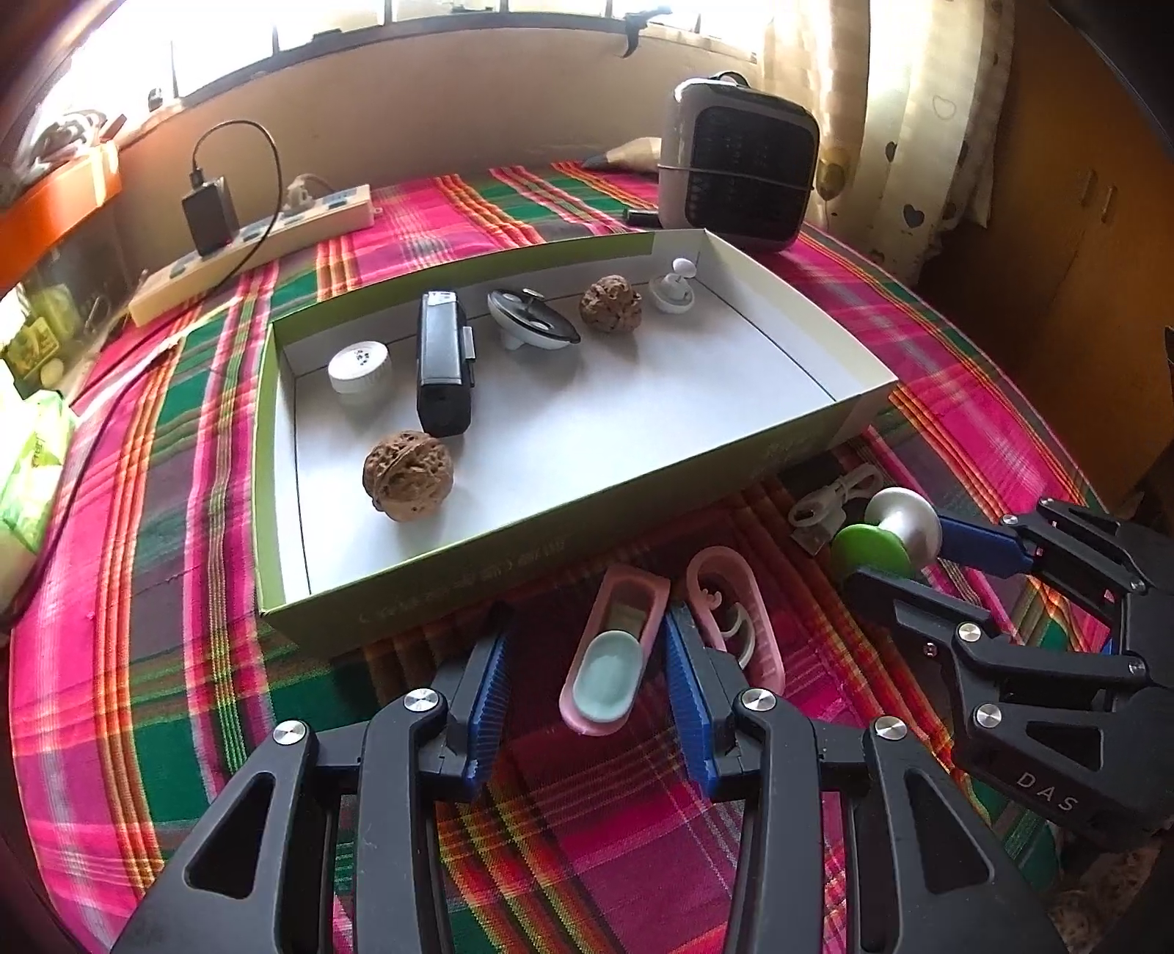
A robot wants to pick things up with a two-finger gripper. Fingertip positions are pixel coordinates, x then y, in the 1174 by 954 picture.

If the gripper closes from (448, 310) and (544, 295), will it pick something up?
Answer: No

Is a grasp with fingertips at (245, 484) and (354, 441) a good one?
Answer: Yes

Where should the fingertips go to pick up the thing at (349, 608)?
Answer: [[714, 429], [841, 504]]

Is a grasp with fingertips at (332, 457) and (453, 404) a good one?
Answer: No

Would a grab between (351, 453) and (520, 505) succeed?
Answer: Yes

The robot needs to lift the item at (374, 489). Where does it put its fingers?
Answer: [[347, 523], [486, 465]]

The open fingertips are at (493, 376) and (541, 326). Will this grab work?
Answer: No

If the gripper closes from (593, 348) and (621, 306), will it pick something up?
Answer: Yes

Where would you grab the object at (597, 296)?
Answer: [[567, 313], [653, 334]]

